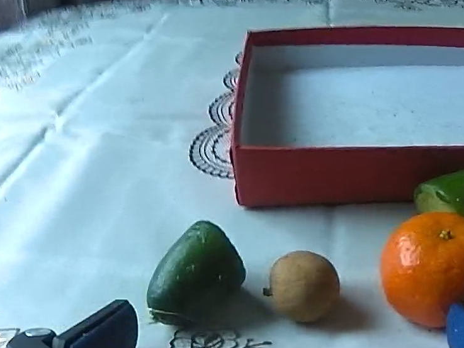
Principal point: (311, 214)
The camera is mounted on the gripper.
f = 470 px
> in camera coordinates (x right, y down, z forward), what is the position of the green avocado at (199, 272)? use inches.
(-1.3, 1.1, 6.3)
